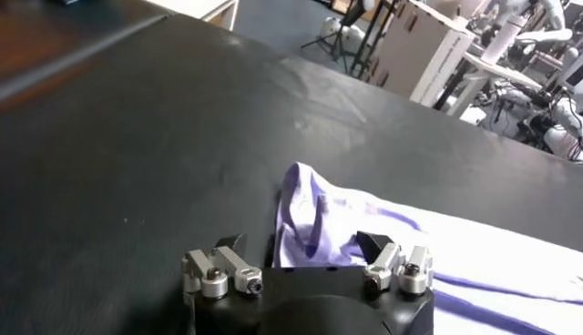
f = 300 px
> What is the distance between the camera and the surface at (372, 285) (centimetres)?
15.4
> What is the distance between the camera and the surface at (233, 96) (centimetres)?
38.2
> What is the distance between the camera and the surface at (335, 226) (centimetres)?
25.4
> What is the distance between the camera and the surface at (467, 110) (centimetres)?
266.1
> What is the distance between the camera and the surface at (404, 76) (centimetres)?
140.2
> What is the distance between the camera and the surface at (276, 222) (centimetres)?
24.6
